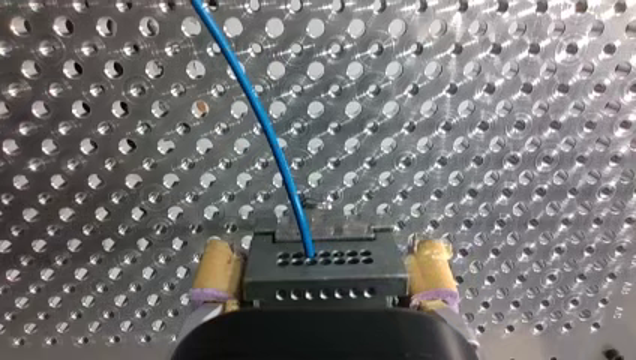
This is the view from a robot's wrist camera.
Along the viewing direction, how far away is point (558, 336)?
30.6 cm.

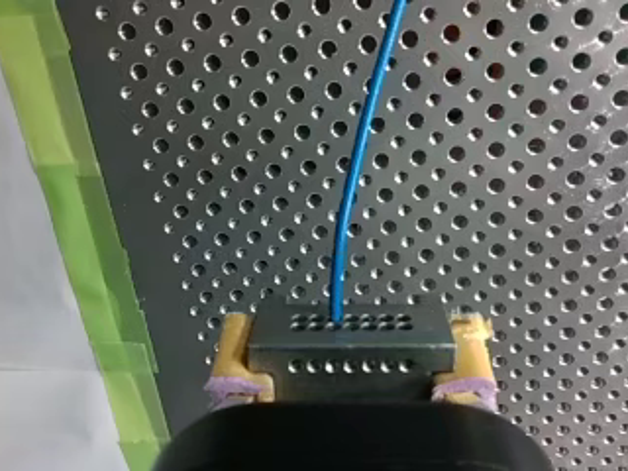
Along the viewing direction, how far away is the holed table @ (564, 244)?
32.3 cm.

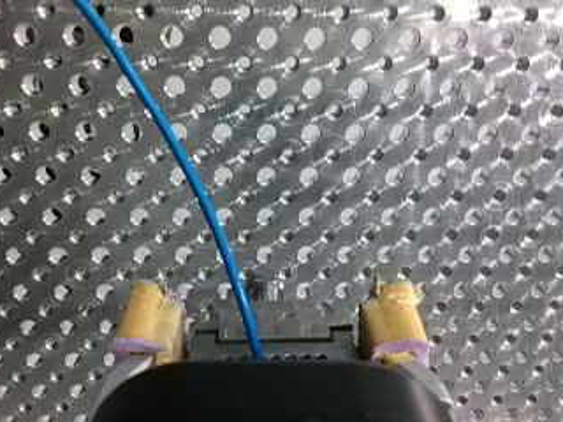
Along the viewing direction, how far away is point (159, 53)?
22.2 cm.

